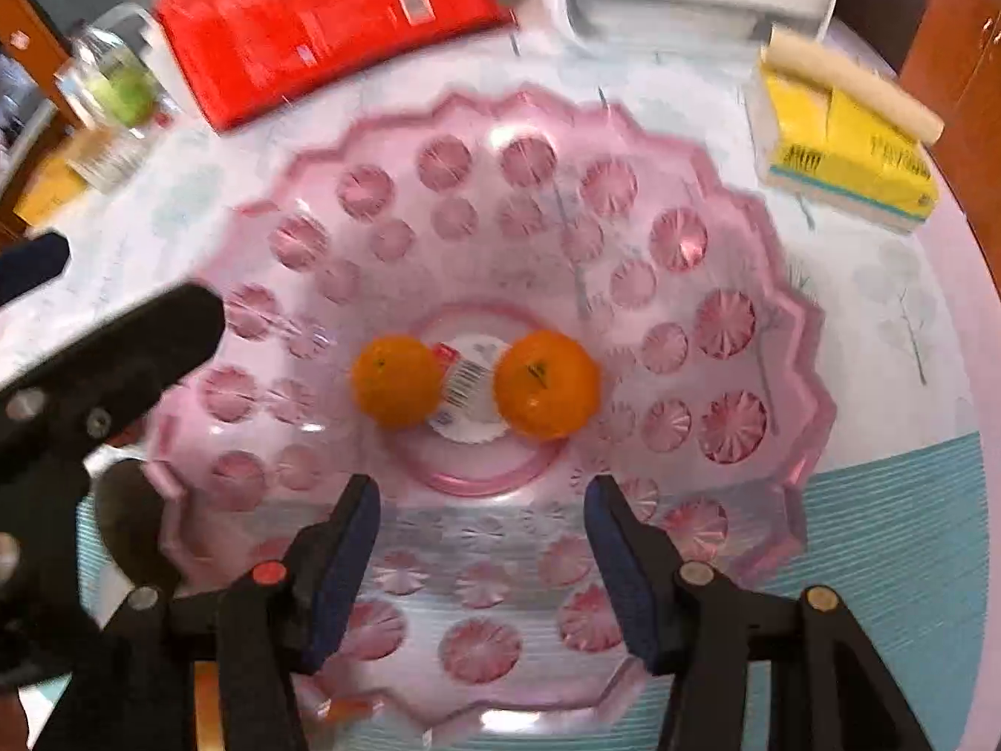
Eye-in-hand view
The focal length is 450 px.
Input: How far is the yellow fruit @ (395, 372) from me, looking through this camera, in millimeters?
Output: 187 millimeters, roughly.
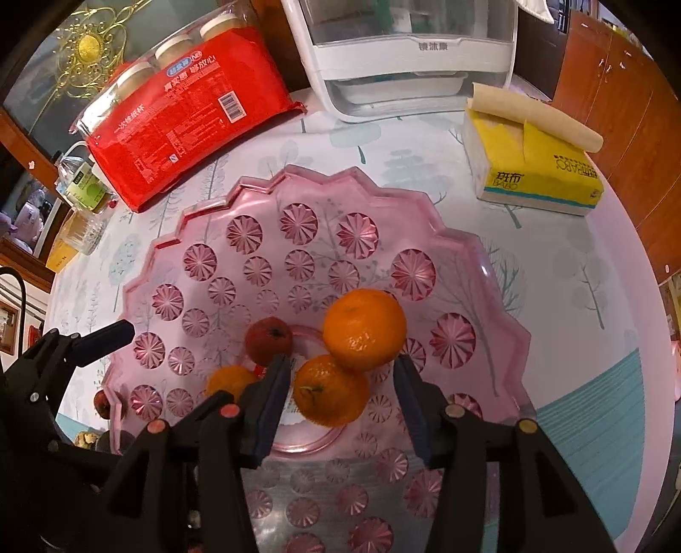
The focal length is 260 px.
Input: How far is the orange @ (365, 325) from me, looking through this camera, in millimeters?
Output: 127 millimeters, roughly.
